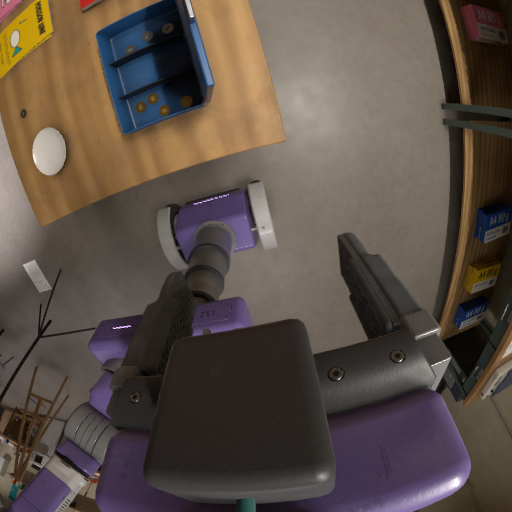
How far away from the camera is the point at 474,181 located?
1.185 metres

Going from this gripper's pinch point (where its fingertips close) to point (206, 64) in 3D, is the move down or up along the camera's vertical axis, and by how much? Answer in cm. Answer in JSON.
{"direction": "up", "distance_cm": 22.2}

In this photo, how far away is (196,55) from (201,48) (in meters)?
0.017

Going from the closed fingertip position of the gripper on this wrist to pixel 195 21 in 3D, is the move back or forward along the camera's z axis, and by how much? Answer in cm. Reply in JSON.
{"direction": "forward", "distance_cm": 4.6}

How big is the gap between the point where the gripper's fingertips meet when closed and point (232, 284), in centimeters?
159.7

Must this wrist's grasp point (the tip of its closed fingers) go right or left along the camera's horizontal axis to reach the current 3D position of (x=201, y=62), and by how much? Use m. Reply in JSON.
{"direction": "left", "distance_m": 0.064}

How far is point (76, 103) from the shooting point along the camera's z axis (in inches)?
16.48

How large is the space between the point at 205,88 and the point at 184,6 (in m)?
0.112

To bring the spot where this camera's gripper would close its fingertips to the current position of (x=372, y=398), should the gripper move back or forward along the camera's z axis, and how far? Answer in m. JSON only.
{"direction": "back", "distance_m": 0.106}

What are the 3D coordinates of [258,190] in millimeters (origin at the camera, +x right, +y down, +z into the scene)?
(11, -293, 1143)

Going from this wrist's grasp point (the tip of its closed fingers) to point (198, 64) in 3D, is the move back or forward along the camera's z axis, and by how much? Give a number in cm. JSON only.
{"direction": "forward", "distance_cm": 9.4}

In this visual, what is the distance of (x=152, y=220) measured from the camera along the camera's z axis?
58.87 inches

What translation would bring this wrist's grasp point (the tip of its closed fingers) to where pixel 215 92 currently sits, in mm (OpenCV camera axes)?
(-83, -330, 281)

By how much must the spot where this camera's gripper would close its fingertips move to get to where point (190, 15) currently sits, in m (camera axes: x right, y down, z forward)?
(-0.073, -0.265, 0.029)

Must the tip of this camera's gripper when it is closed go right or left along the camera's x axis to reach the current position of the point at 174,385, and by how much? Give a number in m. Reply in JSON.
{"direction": "left", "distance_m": 0.020}

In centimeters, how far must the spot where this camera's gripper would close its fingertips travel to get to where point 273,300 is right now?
168.6

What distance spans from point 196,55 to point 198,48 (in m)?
0.017

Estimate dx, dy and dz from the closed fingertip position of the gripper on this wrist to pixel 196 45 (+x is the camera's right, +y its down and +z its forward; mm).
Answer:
(-70, -244, 61)

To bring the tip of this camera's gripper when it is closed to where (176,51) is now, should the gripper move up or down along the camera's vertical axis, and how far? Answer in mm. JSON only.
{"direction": "up", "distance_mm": 413}

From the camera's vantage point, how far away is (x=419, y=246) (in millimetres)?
1623
